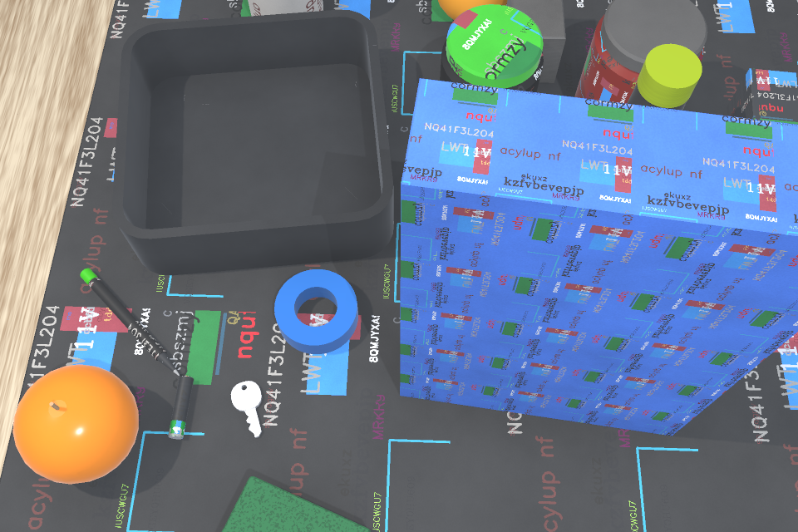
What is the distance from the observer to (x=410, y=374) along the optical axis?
550 millimetres

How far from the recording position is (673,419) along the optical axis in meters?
0.550

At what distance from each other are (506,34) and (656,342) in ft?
0.915

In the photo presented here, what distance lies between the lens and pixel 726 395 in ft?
1.963

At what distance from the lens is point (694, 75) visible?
43.6 centimetres

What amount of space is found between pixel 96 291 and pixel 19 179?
101.8 centimetres

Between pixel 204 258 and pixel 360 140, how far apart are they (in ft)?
0.550

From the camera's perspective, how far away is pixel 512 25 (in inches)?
24.15

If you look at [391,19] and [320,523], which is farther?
[391,19]

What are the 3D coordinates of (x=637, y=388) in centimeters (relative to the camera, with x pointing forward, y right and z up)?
(50.7, 14.7, -7.6)

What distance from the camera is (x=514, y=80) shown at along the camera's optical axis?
0.599m

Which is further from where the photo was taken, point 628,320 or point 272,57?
point 272,57

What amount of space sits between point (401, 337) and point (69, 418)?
0.714ft

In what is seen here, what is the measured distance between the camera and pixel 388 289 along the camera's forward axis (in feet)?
2.083

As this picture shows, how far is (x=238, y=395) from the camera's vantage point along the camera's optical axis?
1.951ft

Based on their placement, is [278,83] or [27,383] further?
[278,83]

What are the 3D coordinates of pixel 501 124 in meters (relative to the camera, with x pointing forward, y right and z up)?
(0.345, 0.043, 0.059)
